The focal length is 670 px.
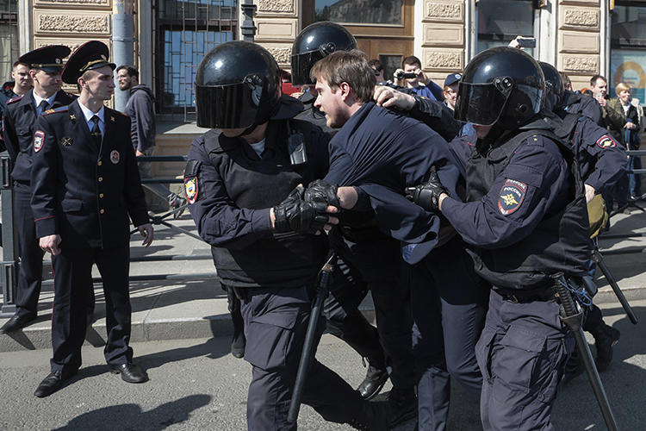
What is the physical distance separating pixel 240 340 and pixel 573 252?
2587 millimetres

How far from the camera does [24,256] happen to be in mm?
4848

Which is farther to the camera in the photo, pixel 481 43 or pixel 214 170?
pixel 481 43

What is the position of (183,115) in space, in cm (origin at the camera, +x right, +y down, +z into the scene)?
(-220, -157, 1060)

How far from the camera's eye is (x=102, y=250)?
4145 millimetres

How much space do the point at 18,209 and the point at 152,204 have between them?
4327mm

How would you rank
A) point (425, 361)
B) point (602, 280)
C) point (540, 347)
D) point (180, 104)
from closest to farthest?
1. point (540, 347)
2. point (425, 361)
3. point (602, 280)
4. point (180, 104)

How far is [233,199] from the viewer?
2.77 m

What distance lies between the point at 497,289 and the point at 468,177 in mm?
482

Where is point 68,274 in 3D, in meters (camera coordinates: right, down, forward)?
(-1.55, 0.36, 4.07)

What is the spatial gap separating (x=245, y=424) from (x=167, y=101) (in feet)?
26.0

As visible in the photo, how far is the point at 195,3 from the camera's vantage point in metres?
10.4

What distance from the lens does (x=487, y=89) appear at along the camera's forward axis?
8.77ft

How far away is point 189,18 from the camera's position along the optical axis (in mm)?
10414

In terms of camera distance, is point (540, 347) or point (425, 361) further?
point (425, 361)

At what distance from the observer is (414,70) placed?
24.4 feet

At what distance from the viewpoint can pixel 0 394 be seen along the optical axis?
12.9ft

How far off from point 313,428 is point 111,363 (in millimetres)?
1463

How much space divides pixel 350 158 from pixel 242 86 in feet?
1.77

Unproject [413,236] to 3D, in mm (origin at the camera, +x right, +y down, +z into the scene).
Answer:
(387, 91, 2883)

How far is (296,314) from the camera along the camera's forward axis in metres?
2.75

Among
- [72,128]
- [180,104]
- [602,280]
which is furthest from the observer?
[180,104]

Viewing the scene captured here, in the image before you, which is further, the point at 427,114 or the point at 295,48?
the point at 295,48
